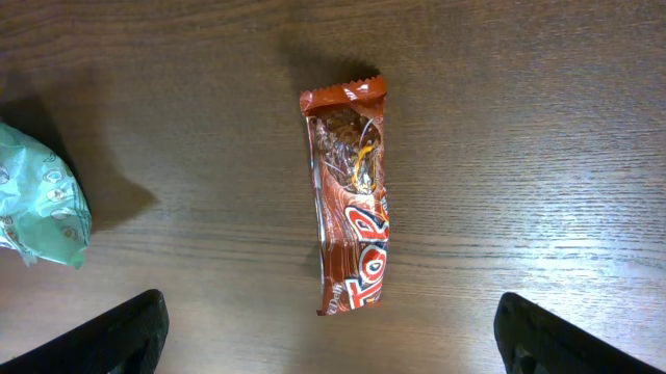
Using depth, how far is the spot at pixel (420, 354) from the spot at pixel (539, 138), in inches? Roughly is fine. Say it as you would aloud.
eight inches
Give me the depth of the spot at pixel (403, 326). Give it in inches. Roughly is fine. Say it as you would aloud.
eleven inches
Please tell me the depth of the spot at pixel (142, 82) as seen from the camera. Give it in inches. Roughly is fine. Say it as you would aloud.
nine inches
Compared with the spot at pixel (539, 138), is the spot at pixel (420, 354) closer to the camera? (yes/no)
no
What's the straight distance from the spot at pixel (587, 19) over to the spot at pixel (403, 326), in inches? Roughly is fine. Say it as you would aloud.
nine inches
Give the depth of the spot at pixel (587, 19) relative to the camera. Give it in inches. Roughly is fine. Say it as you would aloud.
six inches
